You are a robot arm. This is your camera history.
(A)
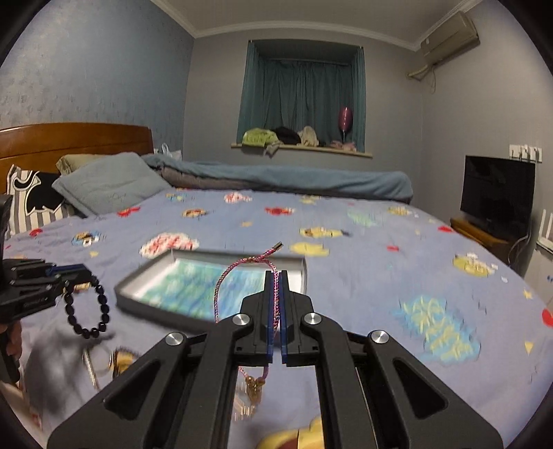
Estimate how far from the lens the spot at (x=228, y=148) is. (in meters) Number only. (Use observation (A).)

2.36

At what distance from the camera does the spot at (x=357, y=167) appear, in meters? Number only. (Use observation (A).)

2.25

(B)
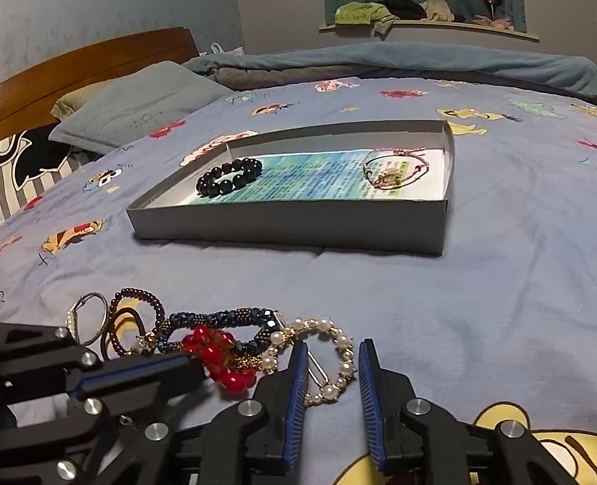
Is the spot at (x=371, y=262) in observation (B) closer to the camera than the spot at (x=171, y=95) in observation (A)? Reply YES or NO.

YES

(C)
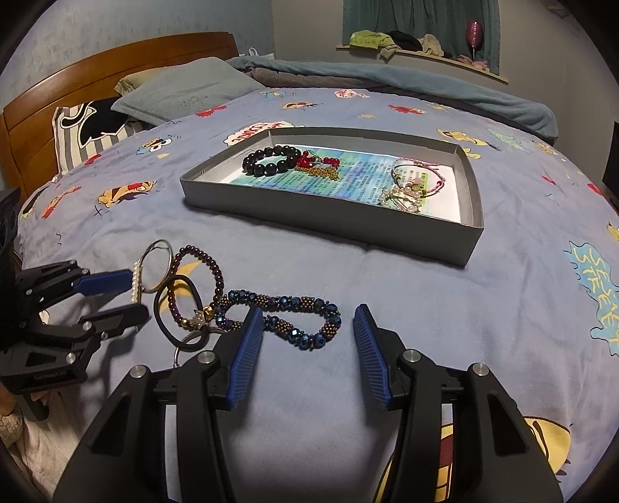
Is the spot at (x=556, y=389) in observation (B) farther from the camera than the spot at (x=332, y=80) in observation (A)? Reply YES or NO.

NO

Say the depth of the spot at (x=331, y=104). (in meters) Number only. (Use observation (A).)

2.56

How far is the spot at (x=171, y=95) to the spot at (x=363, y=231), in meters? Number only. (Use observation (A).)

2.44

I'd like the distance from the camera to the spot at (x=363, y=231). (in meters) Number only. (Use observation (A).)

0.64

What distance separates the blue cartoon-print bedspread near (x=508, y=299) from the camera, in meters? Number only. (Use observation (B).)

0.12

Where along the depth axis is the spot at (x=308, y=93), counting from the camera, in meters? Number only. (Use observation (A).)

2.56

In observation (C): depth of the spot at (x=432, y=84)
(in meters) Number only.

0.78

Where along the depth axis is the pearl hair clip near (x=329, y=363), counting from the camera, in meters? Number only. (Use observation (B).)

0.12

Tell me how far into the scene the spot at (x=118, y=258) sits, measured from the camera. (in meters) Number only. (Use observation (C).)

0.18

